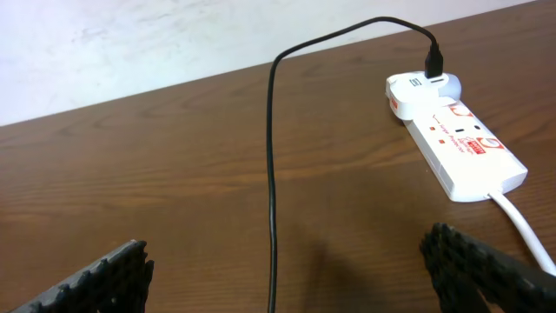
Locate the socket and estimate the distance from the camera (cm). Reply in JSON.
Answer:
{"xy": [452, 143], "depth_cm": 27.5}

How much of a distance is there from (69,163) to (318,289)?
48.0 centimetres

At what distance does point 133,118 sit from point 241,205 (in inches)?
14.37

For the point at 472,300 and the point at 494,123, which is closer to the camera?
the point at 472,300

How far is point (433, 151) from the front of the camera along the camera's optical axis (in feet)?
0.90

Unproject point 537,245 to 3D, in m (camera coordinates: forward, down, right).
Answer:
(0.196, 0.064, 0.184)

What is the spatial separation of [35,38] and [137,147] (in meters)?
0.36

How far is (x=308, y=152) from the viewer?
35.5 cm

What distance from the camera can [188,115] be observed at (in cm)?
50.9

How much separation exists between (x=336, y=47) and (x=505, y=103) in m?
0.33

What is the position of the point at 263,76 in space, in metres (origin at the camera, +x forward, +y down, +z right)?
(0.555, -0.155, -0.023)

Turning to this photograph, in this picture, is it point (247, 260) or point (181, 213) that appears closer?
point (247, 260)

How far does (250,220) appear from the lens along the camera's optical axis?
29.8cm

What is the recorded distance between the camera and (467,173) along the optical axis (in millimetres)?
246

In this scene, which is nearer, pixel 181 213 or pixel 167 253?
pixel 167 253

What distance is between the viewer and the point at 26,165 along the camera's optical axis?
51.9cm

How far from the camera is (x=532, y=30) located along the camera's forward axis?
17.28 inches

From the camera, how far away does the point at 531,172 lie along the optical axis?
0.848ft
